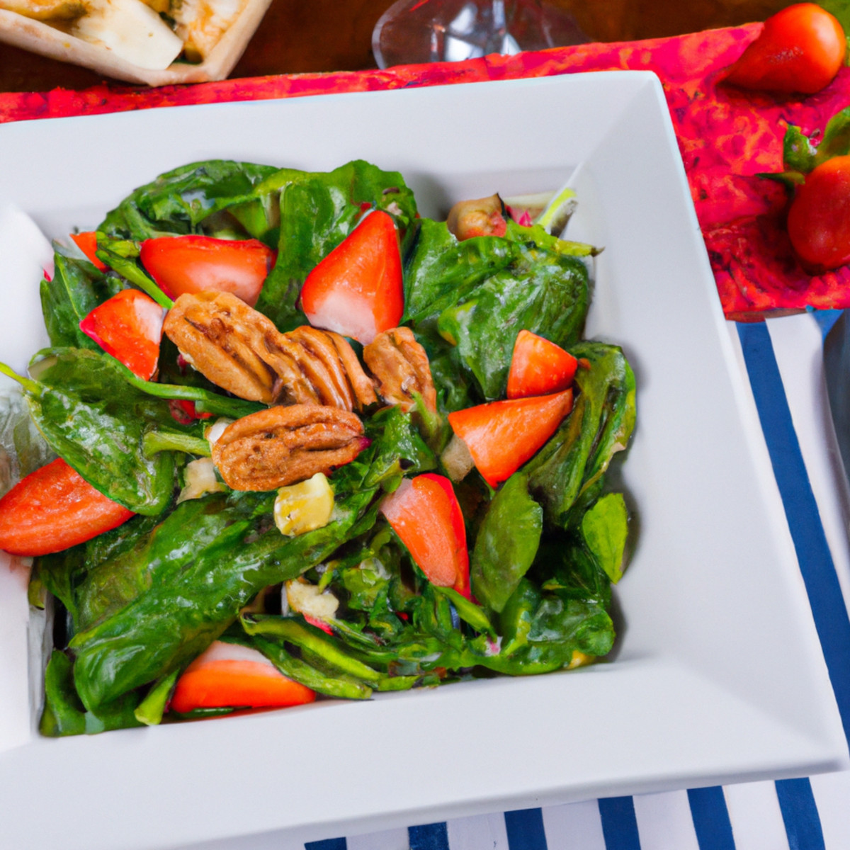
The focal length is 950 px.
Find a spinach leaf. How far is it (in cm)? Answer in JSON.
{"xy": [198, 603], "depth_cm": 22.8}
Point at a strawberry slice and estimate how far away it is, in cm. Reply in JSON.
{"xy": [236, 681], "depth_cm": 23.1}
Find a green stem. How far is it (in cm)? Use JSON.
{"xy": [191, 395], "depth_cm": 23.8}
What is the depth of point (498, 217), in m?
0.266
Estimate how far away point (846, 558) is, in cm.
28.1
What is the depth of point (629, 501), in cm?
24.6
